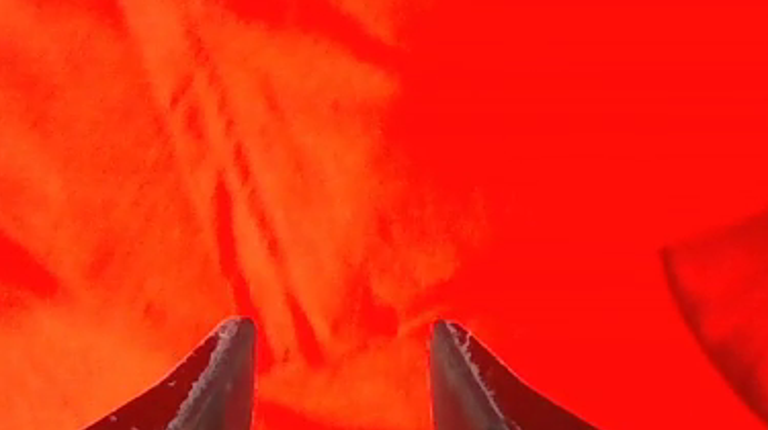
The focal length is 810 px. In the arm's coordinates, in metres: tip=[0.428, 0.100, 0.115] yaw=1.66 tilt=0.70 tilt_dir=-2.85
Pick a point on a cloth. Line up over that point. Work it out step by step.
Cloth: pixel (541, 41)
Spot straight below the gripper: (399, 234)
Offset right in the image ~ 0.041 m
Offset up in the image ~ 0.058 m
Image right, in the arm's axes = (cos(yaw), sin(yaw)) = (cos(1.66), sin(1.66)) = (-0.089, 0.996)
Image up, in the arm's axes = (-sin(yaw), cos(yaw)) = (-0.996, -0.089)
Move = offset right * image right + offset up * image up = 0.041 * (-0.089, 0.996) + 0.058 * (-0.996, -0.089) = (-0.061, 0.036) m
New position = tip + move = (0.428, 0.100) + (-0.061, 0.036) = (0.367, 0.136) m
Length of the move = sqrt((-0.061)**2 + 0.036**2) = 0.071 m
Lined up before moving (within 0.02 m)? 0.071 >= 0.02, so no
